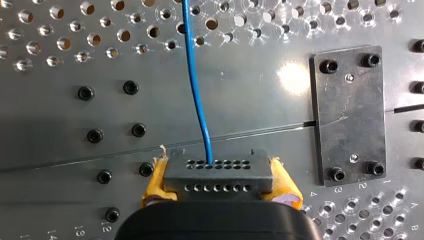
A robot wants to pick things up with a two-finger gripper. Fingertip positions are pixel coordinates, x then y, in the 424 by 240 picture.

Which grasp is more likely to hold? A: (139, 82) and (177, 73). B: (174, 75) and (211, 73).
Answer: B

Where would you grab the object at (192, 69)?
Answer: [[172, 75], [211, 68]]

